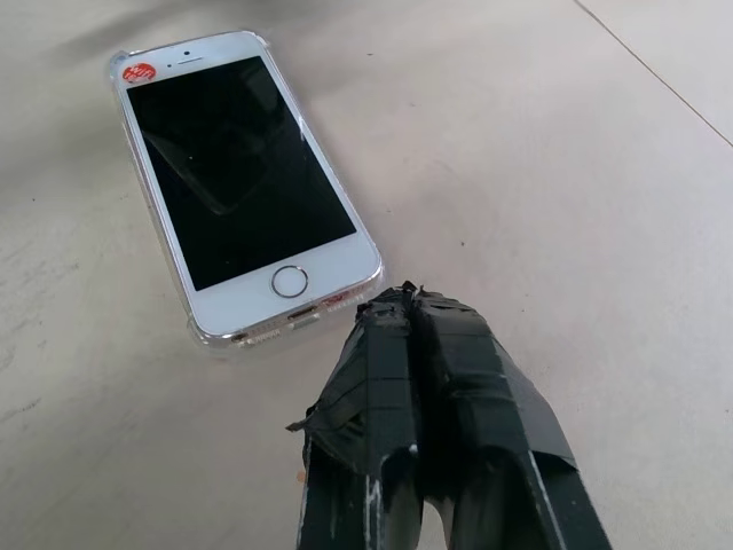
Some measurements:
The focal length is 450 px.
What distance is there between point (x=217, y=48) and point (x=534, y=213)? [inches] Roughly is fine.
roughly 5 in
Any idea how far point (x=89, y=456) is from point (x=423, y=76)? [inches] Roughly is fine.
roughly 7 in
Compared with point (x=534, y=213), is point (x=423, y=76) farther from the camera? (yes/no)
yes
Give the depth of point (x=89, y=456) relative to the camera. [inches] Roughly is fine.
roughly 5 in
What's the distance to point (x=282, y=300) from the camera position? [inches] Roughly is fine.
roughly 5 in
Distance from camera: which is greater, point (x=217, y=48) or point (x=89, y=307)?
point (x=217, y=48)
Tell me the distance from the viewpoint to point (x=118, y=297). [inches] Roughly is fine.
roughly 5 in
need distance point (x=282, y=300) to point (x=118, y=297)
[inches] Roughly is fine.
roughly 2 in
